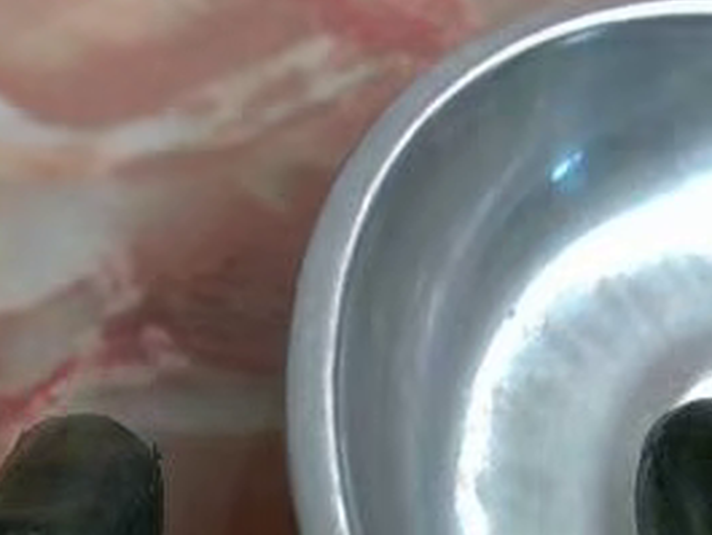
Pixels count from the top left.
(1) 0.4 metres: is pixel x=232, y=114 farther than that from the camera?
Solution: no
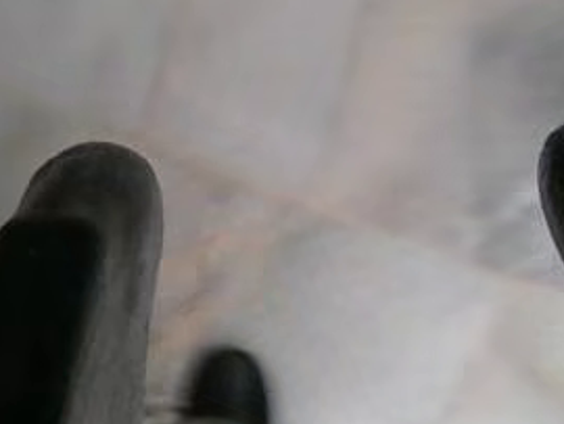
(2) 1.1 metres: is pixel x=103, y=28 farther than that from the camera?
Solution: no
